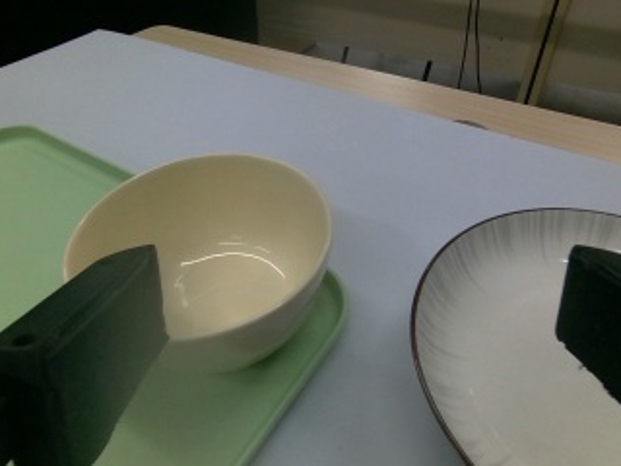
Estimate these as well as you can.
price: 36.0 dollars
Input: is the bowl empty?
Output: yes, the bowl is empty.
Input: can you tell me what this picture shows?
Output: a cream bowl sits on a green tray next to a white plate with a dark rim, with dark gripper fingers in the foreground.
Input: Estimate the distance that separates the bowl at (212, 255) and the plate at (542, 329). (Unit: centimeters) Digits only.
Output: 19.0
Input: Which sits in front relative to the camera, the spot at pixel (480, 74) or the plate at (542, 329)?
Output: plate at (542, 329)
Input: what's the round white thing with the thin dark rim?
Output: it's a plate.
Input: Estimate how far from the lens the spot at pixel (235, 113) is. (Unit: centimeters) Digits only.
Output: 40.2
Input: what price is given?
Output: 36.0 dollars
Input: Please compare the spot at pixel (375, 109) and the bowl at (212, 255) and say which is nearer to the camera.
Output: bowl at (212, 255)
